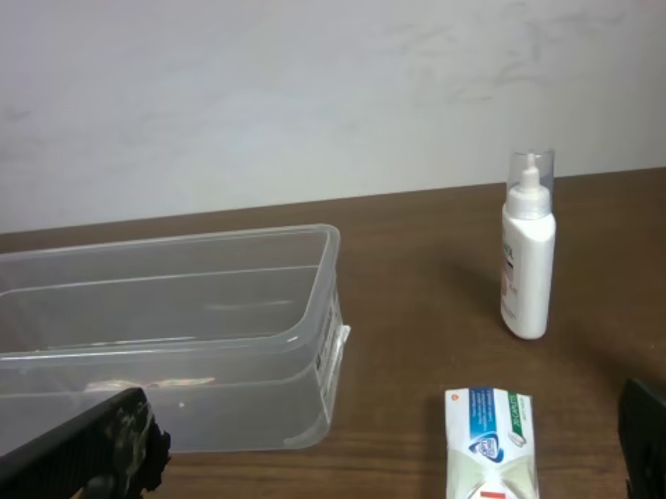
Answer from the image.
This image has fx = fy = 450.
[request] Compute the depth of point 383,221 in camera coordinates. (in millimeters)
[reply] Maybe 550 millimeters.
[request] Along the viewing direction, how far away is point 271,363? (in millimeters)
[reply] The depth is 247 millimeters.
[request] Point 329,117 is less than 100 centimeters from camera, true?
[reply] yes
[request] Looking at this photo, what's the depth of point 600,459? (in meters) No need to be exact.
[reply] Its depth is about 0.24 meters.
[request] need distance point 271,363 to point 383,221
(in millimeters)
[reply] Around 332 millimeters, point to point.
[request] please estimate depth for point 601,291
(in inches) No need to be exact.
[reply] Around 14 inches.
